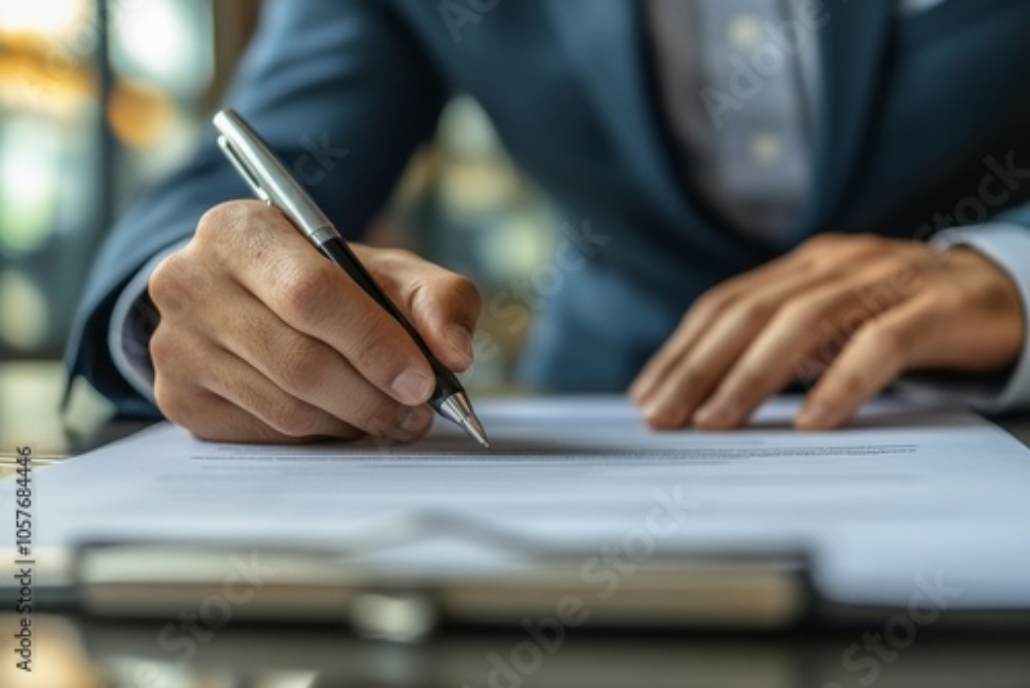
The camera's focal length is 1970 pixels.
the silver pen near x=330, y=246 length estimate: 0.130 meters.
